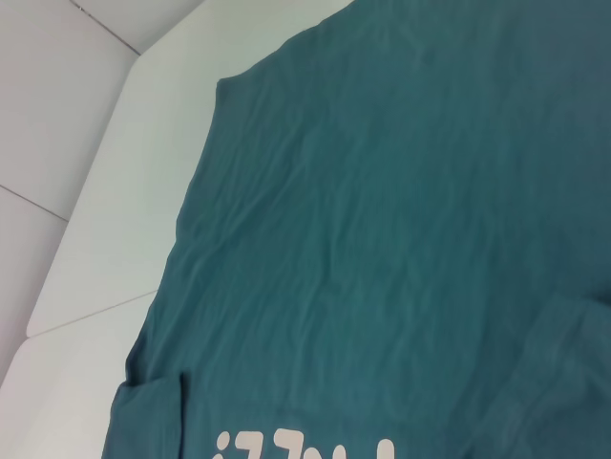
<question>Now find how far the point at (x=522, y=334) is from the point at (x=234, y=441). (in mm)</question>
<answer>Straight line: 226 millimetres.</answer>
<question>depth from camera for the point at (x=208, y=241)
(in mm)</question>
<answer>Depth: 592 millimetres.</answer>
<question>Is the point at (x=243, y=91) more than 400 millimetres from where the picture was taken?</question>
<answer>yes</answer>
<question>Say whether the point at (x=522, y=334) is located less than 410 millimetres from the camera that shot this.</question>
<answer>yes</answer>
<question>Need depth of the point at (x=391, y=28) from the camera. (in mm)</question>
<answer>Around 557 millimetres.</answer>
